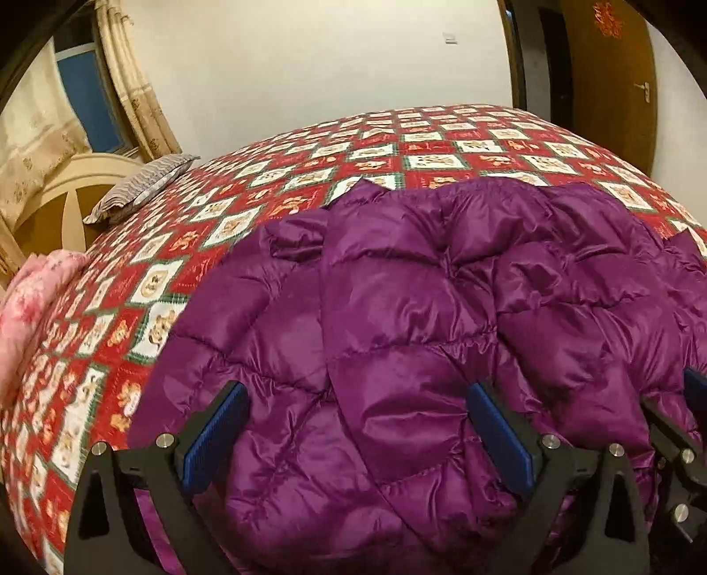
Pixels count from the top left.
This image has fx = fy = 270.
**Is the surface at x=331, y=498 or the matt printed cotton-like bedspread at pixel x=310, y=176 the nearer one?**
The surface at x=331, y=498.

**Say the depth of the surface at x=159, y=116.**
About 106.4 cm.

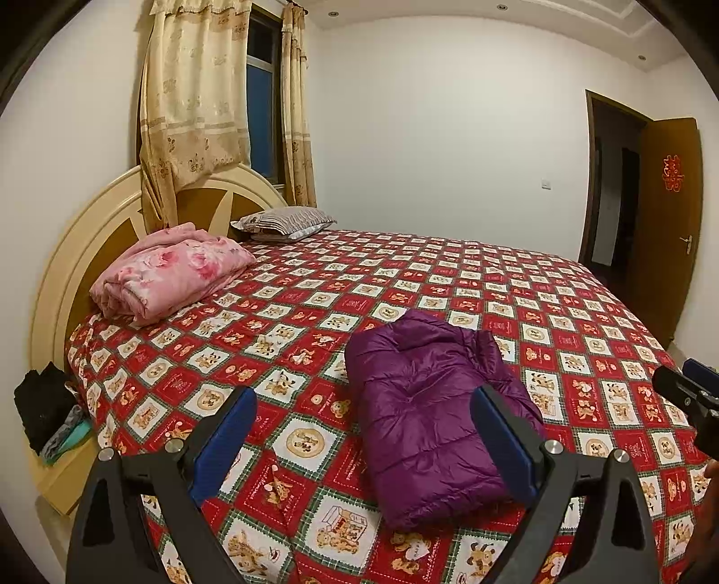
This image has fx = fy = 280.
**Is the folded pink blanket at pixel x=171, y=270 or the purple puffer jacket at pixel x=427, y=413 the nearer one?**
The purple puffer jacket.

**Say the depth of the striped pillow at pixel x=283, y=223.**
About 137.5 cm.

